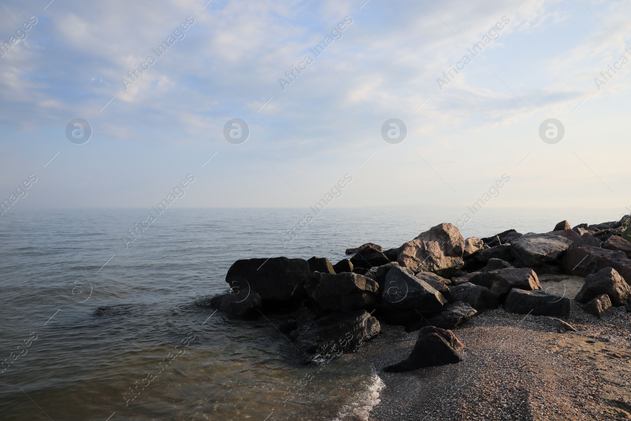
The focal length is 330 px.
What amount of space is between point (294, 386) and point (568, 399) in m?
4.32

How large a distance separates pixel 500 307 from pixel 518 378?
14.1 ft

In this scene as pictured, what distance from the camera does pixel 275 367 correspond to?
7102 mm

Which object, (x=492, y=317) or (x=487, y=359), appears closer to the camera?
(x=487, y=359)

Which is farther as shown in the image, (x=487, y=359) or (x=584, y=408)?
(x=487, y=359)

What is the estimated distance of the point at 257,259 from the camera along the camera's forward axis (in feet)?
37.2

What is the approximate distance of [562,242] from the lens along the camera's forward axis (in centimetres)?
1155

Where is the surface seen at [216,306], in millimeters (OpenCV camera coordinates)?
(-3375, 3287, 11109)

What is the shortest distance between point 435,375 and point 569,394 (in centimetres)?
187

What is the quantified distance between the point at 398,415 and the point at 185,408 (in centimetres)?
355

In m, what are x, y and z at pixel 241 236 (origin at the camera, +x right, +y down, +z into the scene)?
(-6.99, 2.46, 30.73)

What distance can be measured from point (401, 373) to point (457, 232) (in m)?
8.52

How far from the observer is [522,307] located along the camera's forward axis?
817cm

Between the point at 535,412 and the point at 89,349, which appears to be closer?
the point at 535,412

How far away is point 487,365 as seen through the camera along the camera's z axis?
554 centimetres

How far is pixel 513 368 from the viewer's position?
531cm

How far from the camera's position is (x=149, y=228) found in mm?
44219

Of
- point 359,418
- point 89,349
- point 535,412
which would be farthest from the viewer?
point 89,349

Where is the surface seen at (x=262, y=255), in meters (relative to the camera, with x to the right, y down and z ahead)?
(-3.32, 2.81, 20.50)

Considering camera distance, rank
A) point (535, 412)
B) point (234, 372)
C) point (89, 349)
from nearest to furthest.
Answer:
point (535, 412) < point (234, 372) < point (89, 349)

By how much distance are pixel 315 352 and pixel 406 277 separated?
10.5 feet

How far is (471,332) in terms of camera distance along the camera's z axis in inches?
293

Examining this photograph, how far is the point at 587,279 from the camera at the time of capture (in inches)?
336
